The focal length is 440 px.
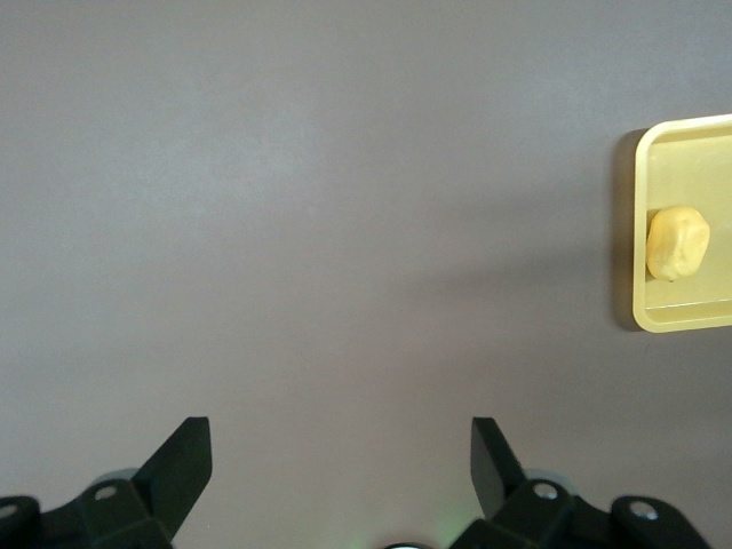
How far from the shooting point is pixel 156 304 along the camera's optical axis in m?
0.583

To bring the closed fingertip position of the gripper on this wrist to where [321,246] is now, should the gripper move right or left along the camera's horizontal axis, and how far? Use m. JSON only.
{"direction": "left", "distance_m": 0.050}

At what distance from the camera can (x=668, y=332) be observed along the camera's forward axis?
585mm

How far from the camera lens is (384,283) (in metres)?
0.577

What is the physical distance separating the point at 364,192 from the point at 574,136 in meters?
0.266

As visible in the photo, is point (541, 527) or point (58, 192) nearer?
point (541, 527)

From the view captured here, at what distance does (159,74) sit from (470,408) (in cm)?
58.1

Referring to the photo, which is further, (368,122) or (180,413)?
(180,413)

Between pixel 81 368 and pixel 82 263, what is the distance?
0.148 metres

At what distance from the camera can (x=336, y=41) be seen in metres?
0.518

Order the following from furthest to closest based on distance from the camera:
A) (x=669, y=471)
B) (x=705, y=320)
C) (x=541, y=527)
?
(x=669, y=471) > (x=705, y=320) > (x=541, y=527)

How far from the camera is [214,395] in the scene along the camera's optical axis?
0.609 metres

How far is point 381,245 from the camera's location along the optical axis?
1.862ft

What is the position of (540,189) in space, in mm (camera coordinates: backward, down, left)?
(-553, -113, -214)

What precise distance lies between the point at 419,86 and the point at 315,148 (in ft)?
0.478

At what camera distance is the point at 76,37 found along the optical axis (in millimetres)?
516

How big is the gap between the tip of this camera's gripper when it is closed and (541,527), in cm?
8.7

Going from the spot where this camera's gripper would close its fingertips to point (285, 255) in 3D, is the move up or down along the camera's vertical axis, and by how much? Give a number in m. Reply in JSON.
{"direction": "up", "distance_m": 0.093}

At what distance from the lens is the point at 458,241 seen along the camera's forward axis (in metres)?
0.566

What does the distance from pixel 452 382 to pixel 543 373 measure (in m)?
0.124

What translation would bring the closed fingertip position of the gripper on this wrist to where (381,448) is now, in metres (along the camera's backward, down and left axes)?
(-0.459, 0.177, -0.027)

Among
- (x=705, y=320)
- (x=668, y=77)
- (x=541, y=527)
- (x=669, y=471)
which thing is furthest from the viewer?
(x=669, y=471)

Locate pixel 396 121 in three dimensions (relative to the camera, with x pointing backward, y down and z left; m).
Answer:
(-0.540, -0.192, -0.033)

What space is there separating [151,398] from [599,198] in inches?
25.65

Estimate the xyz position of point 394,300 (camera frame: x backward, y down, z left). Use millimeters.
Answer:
(-581, 27, -32)

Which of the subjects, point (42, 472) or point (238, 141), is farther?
point (42, 472)

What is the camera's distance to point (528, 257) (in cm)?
57.0
